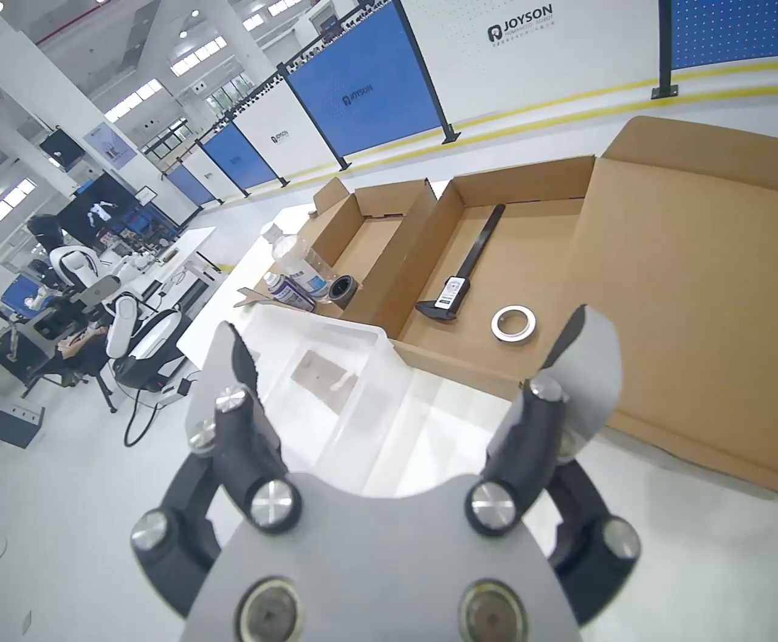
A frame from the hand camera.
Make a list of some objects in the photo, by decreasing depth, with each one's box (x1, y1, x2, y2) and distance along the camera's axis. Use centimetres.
computer monitor: [57, 174, 139, 247]; 487.5 cm
open cardboard box: [236, 178, 437, 325]; 65.8 cm
clear plastic bottle: [261, 222, 337, 303]; 49.6 cm
black cylindrical part: [329, 275, 359, 309]; 49.5 cm
brown cardboard piece: [291, 350, 357, 414]; 46.8 cm
translucent plastic bin: [241, 305, 411, 493]; 44.8 cm
silver metal ring: [491, 305, 537, 343]; 36.1 cm
open cardboard box: [374, 117, 778, 490]; 27.8 cm

